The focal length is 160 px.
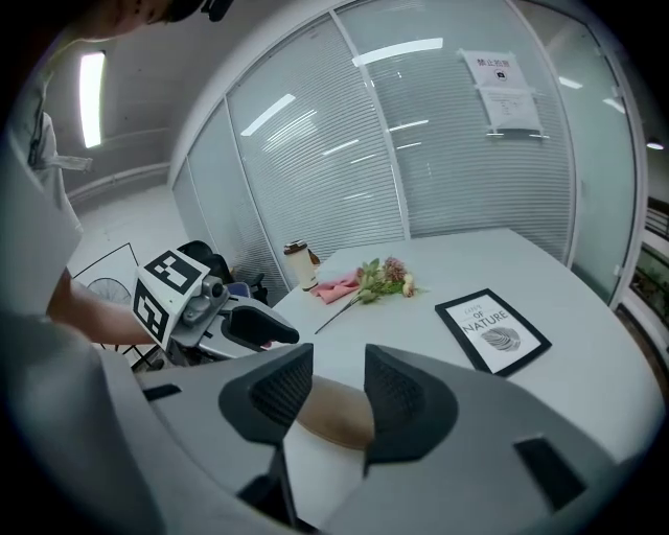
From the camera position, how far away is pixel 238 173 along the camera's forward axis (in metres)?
1.106

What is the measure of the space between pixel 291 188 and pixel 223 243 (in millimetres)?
1281

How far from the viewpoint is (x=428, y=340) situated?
261 mm

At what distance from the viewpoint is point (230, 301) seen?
0.190 metres

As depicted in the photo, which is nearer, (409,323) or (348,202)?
(409,323)

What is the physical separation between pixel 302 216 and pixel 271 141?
0.590 m

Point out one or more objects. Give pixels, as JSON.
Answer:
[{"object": "case", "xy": [335, 410]}]

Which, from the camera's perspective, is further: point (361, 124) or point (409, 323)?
point (361, 124)

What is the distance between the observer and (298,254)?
0.535 meters

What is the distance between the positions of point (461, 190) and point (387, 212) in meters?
0.400

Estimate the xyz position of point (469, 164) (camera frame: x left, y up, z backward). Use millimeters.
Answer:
(-627, 492, -540)

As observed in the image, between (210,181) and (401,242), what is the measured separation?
1946mm

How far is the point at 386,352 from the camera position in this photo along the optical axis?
0.092 metres

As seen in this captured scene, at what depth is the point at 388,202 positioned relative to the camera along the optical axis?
78.8cm

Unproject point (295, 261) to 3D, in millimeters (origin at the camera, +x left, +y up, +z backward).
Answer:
(149, 21, -545)

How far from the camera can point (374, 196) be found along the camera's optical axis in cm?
80.3

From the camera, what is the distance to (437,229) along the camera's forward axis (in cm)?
74.6

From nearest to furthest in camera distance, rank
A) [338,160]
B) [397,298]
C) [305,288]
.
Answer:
[397,298], [305,288], [338,160]
